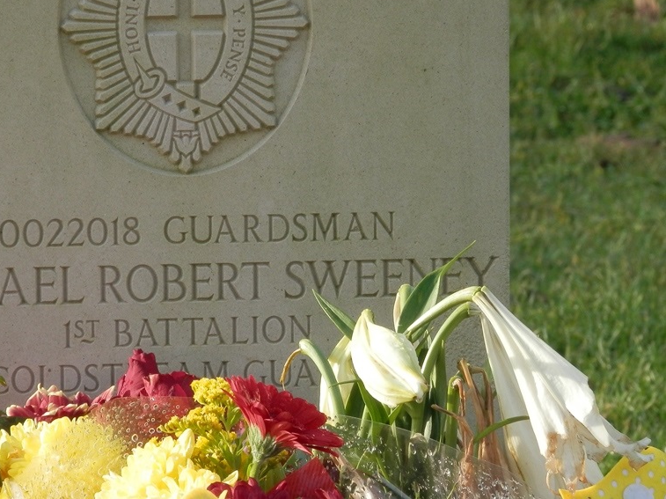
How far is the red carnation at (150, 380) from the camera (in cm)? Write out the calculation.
Edges: (94, 399), (192, 392)
Physical size ~ 17.8 cm
Size in pixels = sqrt((192 - 94)**2 + (399 - 392)**2) = 98 px
Focal length ~ 2630 px
Distance = focal length * physical size / size in pixels = 2630 * 17.8 / 98 = 477.7 cm
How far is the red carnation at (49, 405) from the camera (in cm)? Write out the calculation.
Edges: (7, 407), (89, 410)
Physical size ~ 14.3 cm
Size in pixels = sqrt((89 - 7)**2 + (410 - 407)**2) = 82 px
Distance = focal length * physical size / size in pixels = 2630 * 14.3 / 82 = 458.6 cm
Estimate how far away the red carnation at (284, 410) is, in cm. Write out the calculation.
Edges: (230, 389), (342, 443)
Physical size ~ 17.3 cm
Size in pixels = sqrt((342 - 230)**2 + (443 - 389)**2) = 124 px
Distance = focal length * physical size / size in pixels = 2630 * 17.3 / 124 = 366.9 cm
